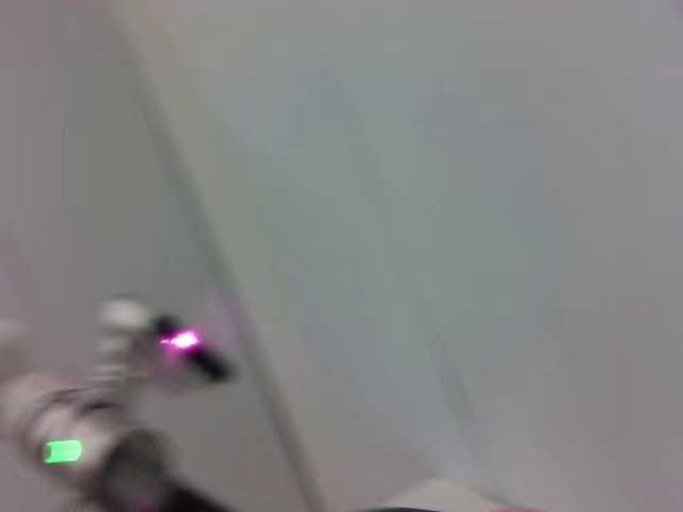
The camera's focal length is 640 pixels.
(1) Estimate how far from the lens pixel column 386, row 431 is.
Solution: 0.927 m or so.
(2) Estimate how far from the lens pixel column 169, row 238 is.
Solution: 1.408 m or so.
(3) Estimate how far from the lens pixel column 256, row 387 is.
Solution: 1.466 m or so.
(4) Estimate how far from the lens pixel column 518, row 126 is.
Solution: 0.477 m or so.
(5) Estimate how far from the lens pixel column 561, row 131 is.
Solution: 0.445 m or so.
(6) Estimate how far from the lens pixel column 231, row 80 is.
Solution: 0.890 m or so.
